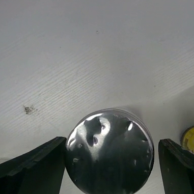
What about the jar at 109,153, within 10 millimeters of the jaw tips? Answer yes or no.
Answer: no
